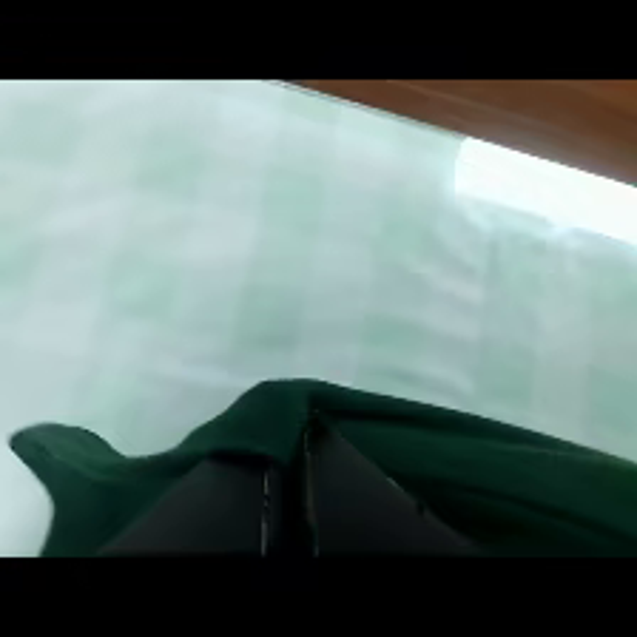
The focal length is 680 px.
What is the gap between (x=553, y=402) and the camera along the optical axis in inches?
16.53

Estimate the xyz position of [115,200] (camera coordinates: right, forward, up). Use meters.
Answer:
(-0.104, 0.390, 0.074)

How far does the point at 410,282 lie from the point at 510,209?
0.298 feet

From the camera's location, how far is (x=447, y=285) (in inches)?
16.70

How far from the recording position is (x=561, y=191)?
18.11 inches

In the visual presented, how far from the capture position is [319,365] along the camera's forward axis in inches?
15.47

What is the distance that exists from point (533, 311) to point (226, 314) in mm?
195

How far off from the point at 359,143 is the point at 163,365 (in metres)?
0.188

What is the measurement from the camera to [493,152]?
45.5cm

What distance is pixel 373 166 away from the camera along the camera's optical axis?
432 mm

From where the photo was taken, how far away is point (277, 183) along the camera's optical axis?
415mm

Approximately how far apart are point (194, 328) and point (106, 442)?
77mm

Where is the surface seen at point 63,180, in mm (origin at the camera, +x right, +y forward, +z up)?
(-132, 387, 84)

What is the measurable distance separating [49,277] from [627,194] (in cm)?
38.1

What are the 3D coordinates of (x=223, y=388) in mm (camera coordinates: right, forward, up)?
(-41, 378, -32)

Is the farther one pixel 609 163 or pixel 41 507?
pixel 609 163

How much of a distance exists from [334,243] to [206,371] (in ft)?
0.363

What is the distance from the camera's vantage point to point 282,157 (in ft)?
1.377

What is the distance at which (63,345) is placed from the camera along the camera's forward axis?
1.198 ft
